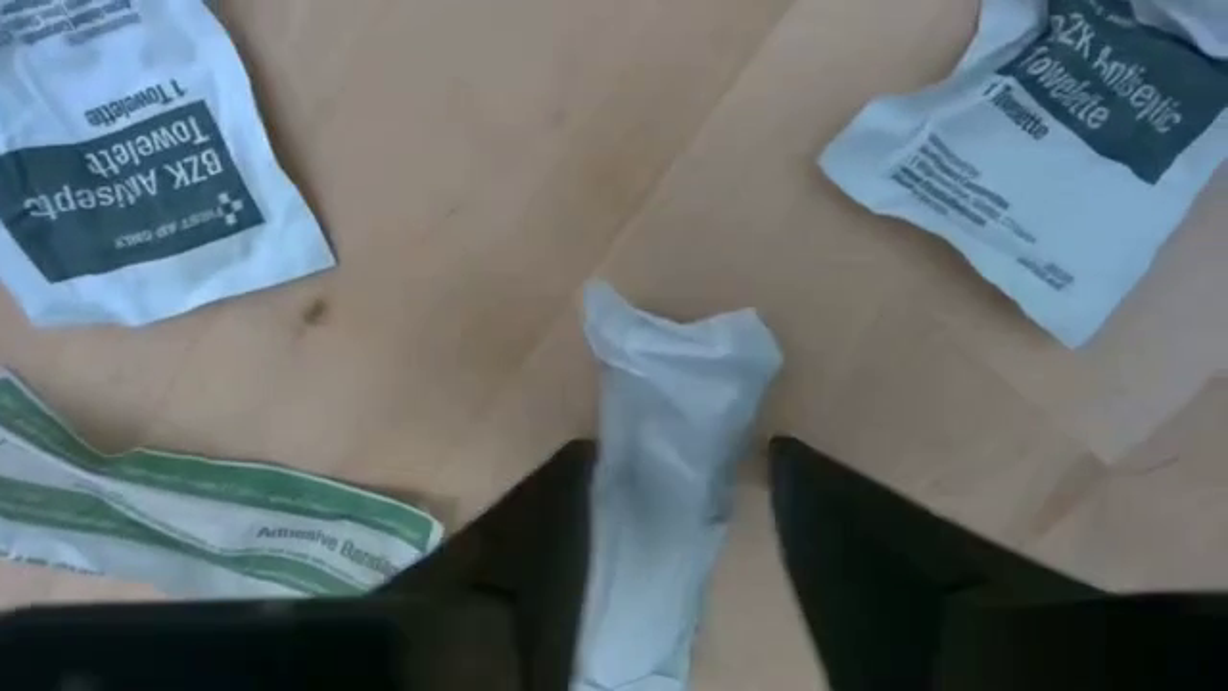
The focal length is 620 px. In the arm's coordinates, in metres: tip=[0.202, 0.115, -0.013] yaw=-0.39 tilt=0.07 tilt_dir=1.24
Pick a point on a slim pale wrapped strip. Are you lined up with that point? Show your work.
Slim pale wrapped strip: pixel (662, 452)
Spot straight below the gripper: (676, 460)
Gap right in the image ≈ -0.003 m
Gap up in the image ≈ 0.005 m
Image right, in the arm's axes = (cos(yaw), sin(yaw)) = (cos(-0.39), sin(-0.39)) = (0.925, -0.380)
Image up, in the arm's axes = (-sin(yaw), cos(yaw)) = (0.380, 0.925)
Move = gap right × image right + gap up × image up = -0.003 × (0.925, -0.380) + 0.005 × (0.380, 0.925) = (-0.001, 0.006) m
Target = tip + move = (0.202, 0.115) + (-0.001, 0.006) = (0.201, 0.121) m
Length of the move = √((-0.001)² + 0.006²) = 0.006 m
Lined up (within 0.02 m)? 0.006 < 0.02, so yes
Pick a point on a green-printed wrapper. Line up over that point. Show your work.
Green-printed wrapper: pixel (194, 507)
Spot straight below the gripper: (676, 460)
Gap right in the image ≈ -0.086 m
Gap up in the image ≈ -0.007 m
Image right, in the arm's axes = (cos(yaw), sin(yaw)) = (cos(-0.39), sin(-0.39)) = (0.925, -0.380)
Image up, in the arm's axes = (-sin(yaw), cos(yaw)) = (0.380, 0.925)
Move = gap right × image right + gap up × image up = -0.086 × (0.925, -0.380) + (-0.007) × (0.380, 0.925) = (-0.082, 0.026) m
Target = tip + move = (0.202, 0.115) + (-0.082, 0.026) = (0.120, 0.141) m
Length of the move = √((-0.082)² + 0.026²) = 0.086 m
Lined up already (within 0.02 m)? 0.086 ≥ 0.02, so no
